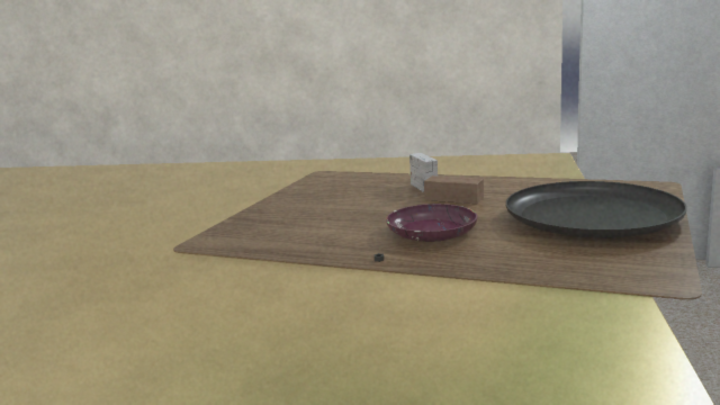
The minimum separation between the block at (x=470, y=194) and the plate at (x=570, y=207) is 0.046 meters.
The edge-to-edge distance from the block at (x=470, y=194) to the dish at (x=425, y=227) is 0.062 meters.
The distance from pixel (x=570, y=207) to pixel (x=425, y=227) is 0.172 meters.
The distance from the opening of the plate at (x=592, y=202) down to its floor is 0.014 meters.
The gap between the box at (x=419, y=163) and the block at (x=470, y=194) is 0.008 meters.
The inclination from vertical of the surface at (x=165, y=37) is 0°.
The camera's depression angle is 16°.
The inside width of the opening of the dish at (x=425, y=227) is 0.095 meters.
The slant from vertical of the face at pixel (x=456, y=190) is 0°.
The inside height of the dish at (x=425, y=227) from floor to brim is 0.015 meters.
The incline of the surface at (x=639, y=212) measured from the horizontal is 0°.
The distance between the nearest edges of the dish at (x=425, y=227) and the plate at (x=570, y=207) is 0.036 meters.
